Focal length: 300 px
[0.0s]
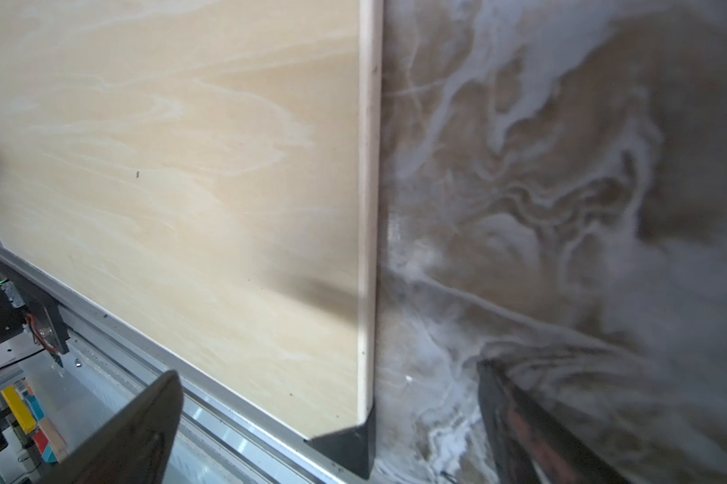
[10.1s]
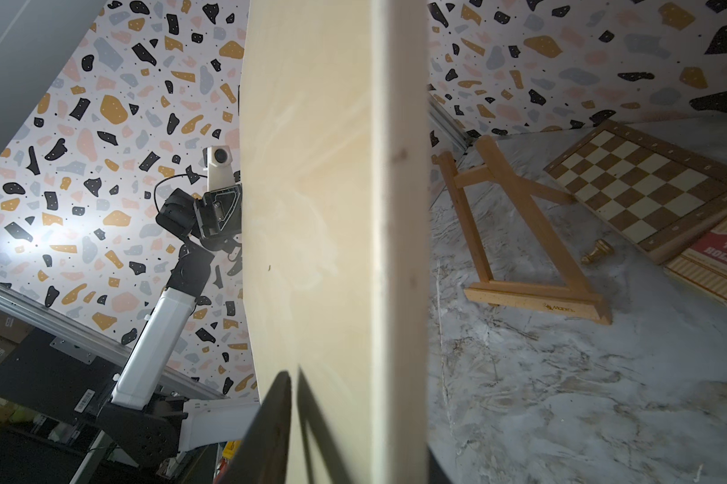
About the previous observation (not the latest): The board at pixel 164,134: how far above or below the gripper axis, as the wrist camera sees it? 5.9 cm up
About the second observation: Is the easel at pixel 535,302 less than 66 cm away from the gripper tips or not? yes
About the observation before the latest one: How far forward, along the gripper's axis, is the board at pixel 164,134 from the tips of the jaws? 6.6 cm
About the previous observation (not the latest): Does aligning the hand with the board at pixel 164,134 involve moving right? no
